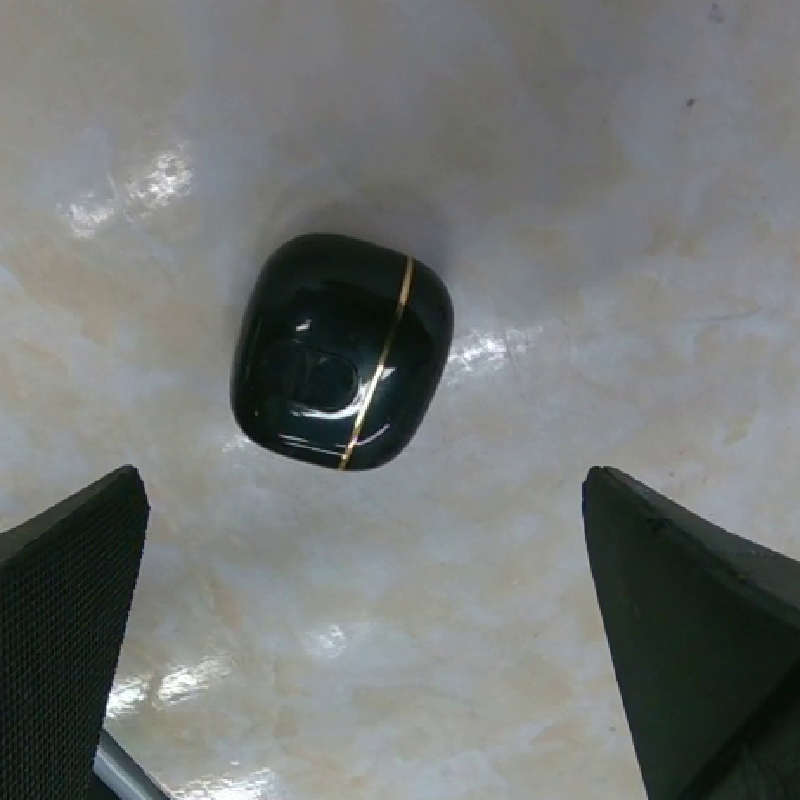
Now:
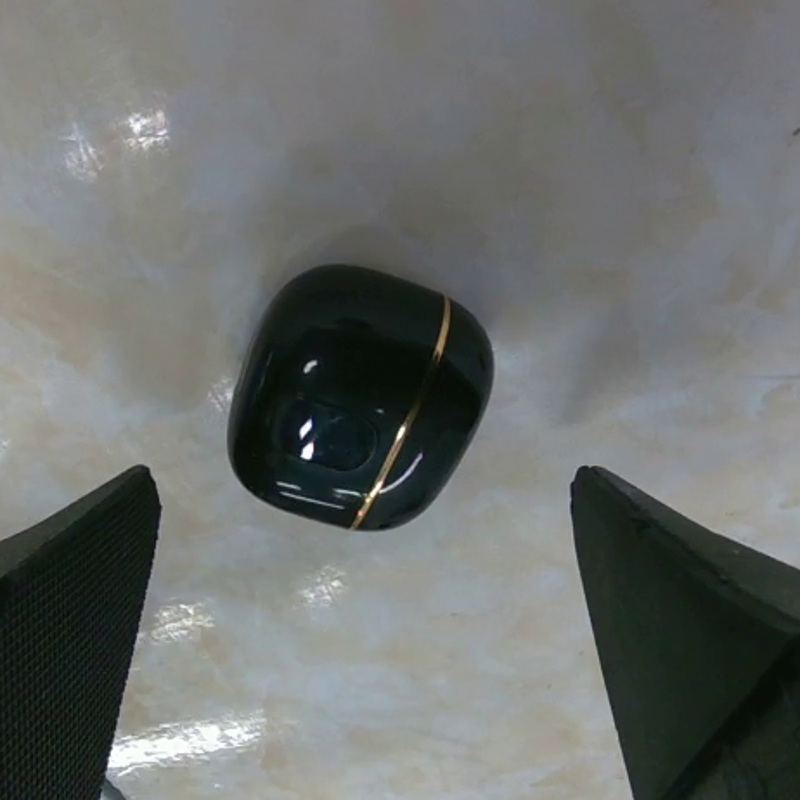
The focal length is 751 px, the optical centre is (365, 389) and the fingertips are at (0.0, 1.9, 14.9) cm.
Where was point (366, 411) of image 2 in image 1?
[346, 363]
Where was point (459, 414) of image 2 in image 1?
[425, 359]
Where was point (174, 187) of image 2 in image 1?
[175, 177]
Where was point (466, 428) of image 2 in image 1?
[432, 373]
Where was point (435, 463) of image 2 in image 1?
[409, 406]
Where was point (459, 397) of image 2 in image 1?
[423, 343]
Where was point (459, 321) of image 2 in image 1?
[421, 277]
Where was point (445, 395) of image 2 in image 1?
[410, 341]
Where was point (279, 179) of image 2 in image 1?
[263, 165]
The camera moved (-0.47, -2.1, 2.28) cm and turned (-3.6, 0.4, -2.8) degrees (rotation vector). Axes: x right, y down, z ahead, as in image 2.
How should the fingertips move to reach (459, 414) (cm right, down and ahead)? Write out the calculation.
Match in image 1: (425, 359)
Lens distortion: small
With the camera's turn undone = (425, 359) rotated by (3.6, -0.4, 2.8) degrees = (423, 314)
Disparity in y = 314 - 414 = -100 px
Pixels from centre = 314 - 389 = -75 px
Depth = (focal length * move down - pixels from centre * move ahead) / disparity = (751 * (-2.1) - (-75) * 2.28) / (-100) = (-1577.1 - (-171)) / (-100) = -1406.1 / (-100) = 14.1 cm
Right of the camera = (x - centre x) * depth / focal length = (459 - 365) * 14.1 / 751 = 1.8 cm
Down from the camera = (y - centre y) * depth / focal length = (414 - 389) * 14.1 / 751 = 0.5 cm
Offset = (right, down, depth) - fingertips = (1.8, 0.5, 14.1) - (0.0, 1.9, 14.9) = (1.8, -1.4, -0.8) cm
Would closing now pinch that exact spot? maybe
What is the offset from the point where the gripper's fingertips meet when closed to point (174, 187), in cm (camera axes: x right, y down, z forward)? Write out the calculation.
Match in image 1: (175, 177)
Lens distortion: small
With the camera's turn undone = (175, 177) rotated by (3.6, -0.4, 2.8) degrees = (177, 115)
Disparity in y = 115 - 187 = -72 px
Pixels from centre = 115 - 389 = -274 px
Depth = (focal length * move down - pixels from centre * move ahead) / disparity = (751 * (-2.1) - (-274) * 2.28) / (-72) = (-1577.1 - (-624.72)) / (-72) = -952.38 / (-72) = 13.2 cm
Right of the camera = (x - centre x) * depth / focal length = (174 - 365) * 13.2 / 751 = -3.4 cm
Down from the camera = (y - centre y) * depth / focal length = (187 - 389) * 13.2 / 751 = -3.6 cm
Offset = (right, down, depth) - fingertips = (-3.4, -3.6, 13.2) - (0.0, 1.9, 14.9) = (-3.4, -5.5, -1.7) cm
Would closing now pinch that exact spot? no
